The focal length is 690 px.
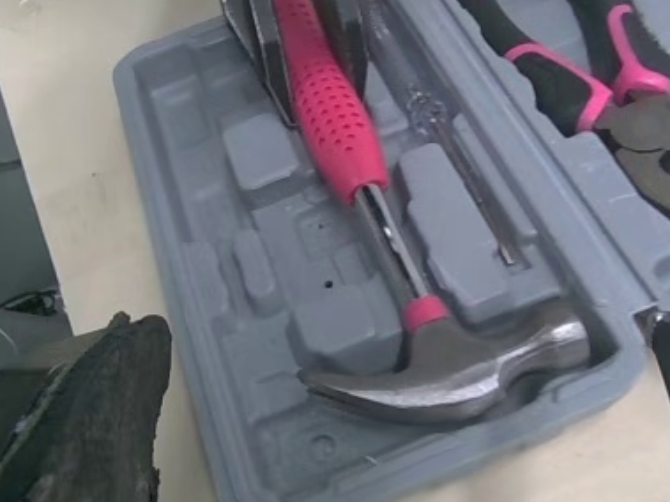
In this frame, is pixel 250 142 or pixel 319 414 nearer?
pixel 319 414

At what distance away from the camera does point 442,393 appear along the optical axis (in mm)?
189

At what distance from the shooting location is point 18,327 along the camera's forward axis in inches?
16.32

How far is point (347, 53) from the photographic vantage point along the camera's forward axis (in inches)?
9.61

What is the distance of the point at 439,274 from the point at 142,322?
0.12 metres

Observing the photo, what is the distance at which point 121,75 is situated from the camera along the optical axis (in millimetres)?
272

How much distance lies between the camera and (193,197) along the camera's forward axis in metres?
0.25

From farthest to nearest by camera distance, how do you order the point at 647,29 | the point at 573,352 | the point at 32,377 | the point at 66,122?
1. the point at 66,122
2. the point at 647,29
3. the point at 573,352
4. the point at 32,377

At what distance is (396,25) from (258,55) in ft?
0.19

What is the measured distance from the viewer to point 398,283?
20.9 centimetres

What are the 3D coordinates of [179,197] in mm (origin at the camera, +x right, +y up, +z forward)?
(-55, 19, 246)

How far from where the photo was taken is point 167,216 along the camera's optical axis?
0.758ft

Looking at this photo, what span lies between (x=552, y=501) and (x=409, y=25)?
171mm

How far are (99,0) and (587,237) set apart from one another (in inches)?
10.66

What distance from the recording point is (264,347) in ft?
0.70

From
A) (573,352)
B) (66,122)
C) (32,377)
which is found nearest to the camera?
(32,377)

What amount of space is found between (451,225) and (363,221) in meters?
0.03

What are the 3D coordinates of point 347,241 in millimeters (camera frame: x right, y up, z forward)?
(4, 3, 230)

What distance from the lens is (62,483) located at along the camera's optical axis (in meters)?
0.06

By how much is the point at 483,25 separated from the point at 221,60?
4.13 inches

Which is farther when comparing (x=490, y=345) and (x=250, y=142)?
(x=250, y=142)

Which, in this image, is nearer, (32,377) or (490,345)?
(32,377)

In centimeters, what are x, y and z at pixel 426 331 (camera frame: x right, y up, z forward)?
(2.6, -2.3, 19.5)
